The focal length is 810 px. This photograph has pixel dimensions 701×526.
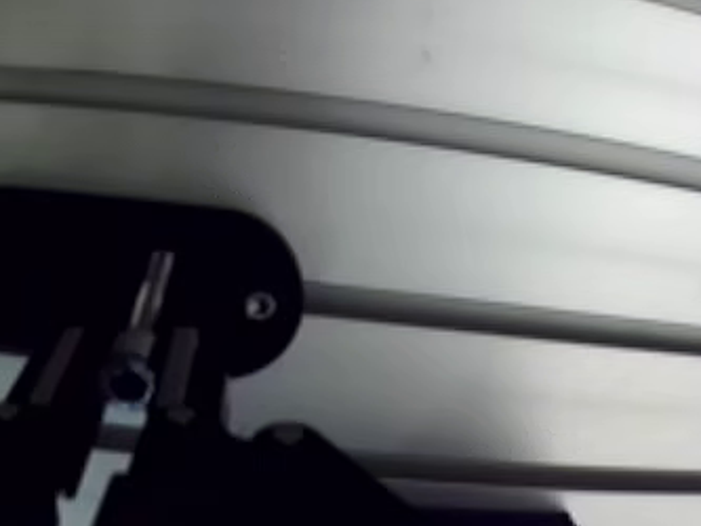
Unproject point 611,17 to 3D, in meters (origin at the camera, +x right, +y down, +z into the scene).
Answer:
(0.071, -0.066, 0.203)

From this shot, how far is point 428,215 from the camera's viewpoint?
0.215 metres

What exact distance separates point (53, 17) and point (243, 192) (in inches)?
2.68

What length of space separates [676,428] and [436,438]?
8.0 centimetres

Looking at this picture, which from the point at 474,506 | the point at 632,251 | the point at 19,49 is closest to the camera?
the point at 19,49

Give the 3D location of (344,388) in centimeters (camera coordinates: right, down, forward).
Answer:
(-0.2, 3.5, 22.7)

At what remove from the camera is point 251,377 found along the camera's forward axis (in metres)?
0.224

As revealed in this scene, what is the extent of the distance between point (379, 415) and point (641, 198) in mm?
97

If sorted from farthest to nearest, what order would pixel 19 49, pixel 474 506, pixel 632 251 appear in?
pixel 474 506
pixel 632 251
pixel 19 49

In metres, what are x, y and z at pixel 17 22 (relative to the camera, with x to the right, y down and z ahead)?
(-0.085, -0.064, 0.191)

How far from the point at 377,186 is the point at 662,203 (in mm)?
83

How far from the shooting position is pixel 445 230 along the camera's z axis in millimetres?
216

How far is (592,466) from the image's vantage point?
0.243 meters

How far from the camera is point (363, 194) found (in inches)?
8.34

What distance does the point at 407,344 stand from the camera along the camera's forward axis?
225 mm

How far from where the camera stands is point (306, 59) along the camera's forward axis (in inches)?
7.89

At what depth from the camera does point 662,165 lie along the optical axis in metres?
0.221

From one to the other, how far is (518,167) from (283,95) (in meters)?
0.065

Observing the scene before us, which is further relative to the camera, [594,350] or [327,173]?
[594,350]

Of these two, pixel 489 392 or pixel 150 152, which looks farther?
pixel 489 392

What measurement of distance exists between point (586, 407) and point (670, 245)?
0.180ft

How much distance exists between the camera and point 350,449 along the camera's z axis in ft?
0.767

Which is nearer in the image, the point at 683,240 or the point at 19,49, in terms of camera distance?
the point at 19,49
